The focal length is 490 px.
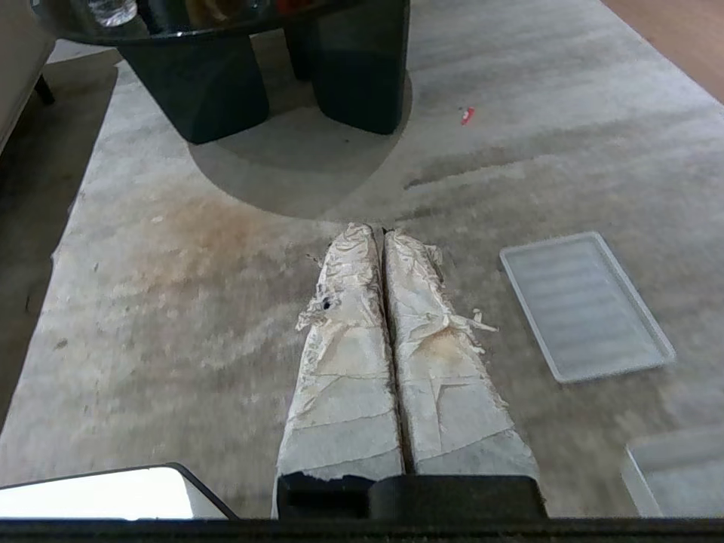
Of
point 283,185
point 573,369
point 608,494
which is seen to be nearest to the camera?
point 608,494

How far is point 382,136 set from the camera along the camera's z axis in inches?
47.04

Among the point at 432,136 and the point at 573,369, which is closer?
the point at 573,369

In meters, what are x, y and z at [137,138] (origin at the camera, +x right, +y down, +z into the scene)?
(-0.641, -0.379, 1.342)

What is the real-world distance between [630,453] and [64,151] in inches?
60.25

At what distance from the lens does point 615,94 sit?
3.874 ft

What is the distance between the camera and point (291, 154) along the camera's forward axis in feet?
3.942

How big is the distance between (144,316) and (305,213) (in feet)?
1.304

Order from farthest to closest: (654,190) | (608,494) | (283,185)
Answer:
(283,185), (654,190), (608,494)

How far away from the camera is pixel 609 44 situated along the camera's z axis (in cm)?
131.6

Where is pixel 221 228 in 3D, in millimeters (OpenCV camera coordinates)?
(-317, -97, 1070)

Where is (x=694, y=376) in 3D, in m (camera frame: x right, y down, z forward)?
(0.494, 0.157, 0.741)

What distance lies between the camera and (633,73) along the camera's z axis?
1.228m

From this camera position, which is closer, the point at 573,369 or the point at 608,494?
the point at 608,494

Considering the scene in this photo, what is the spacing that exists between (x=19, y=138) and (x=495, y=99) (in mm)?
1413

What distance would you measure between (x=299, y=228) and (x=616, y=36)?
1.032m

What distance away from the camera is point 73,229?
113.5cm

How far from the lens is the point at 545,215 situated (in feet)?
3.189

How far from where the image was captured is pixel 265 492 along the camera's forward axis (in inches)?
27.94

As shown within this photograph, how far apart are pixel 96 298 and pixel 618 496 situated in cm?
98.9

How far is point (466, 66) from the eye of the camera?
1342 mm

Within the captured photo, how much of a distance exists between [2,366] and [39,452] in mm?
235

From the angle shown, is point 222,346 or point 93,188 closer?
point 222,346
